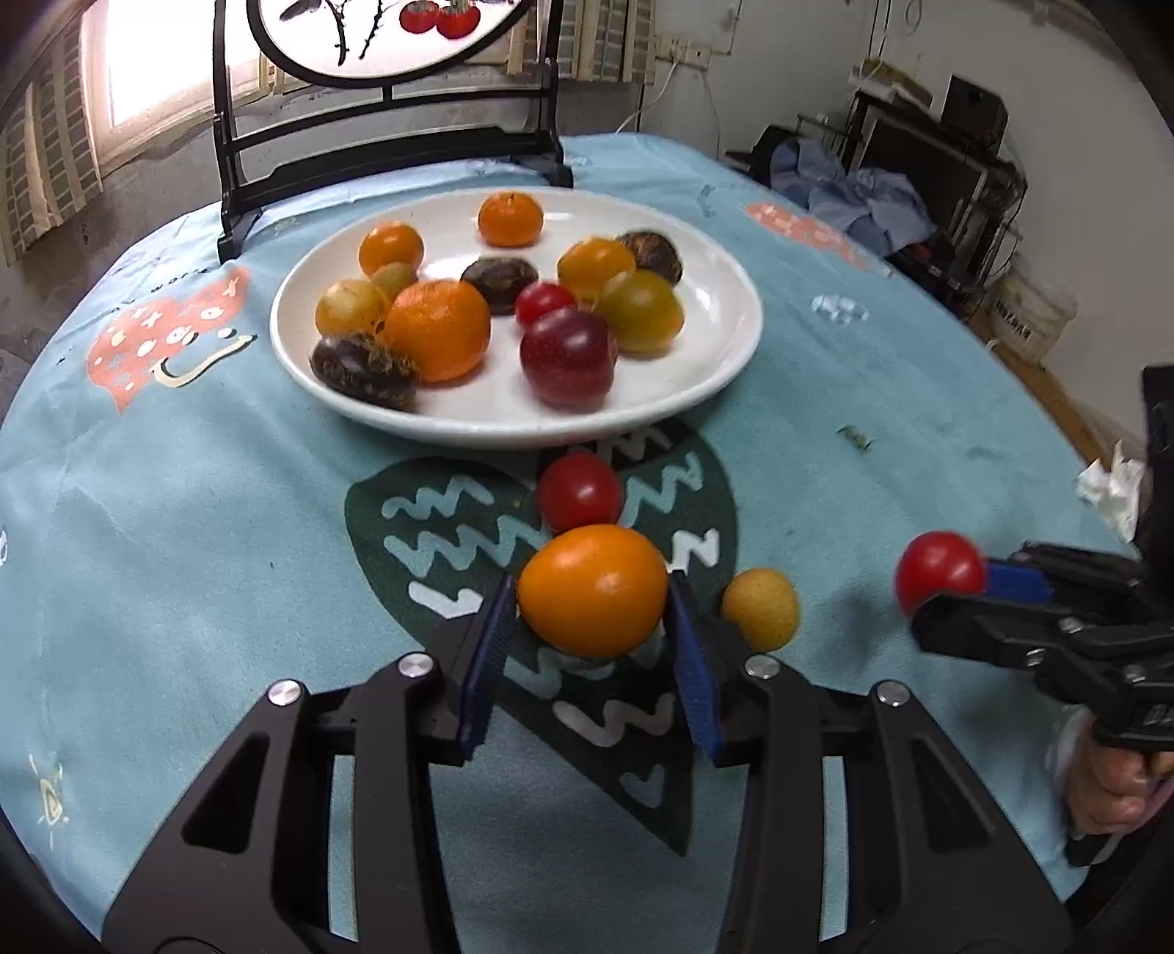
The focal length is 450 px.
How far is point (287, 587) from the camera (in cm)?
12.8
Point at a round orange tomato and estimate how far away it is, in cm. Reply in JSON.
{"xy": [593, 591], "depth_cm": 10.4}
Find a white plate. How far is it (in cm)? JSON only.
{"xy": [491, 409], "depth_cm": 18.0}
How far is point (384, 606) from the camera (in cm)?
13.2
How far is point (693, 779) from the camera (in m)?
0.106
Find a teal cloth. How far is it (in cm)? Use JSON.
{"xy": [202, 544], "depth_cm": 12.8}
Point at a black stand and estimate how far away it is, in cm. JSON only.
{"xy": [536, 147], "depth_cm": 41.4}
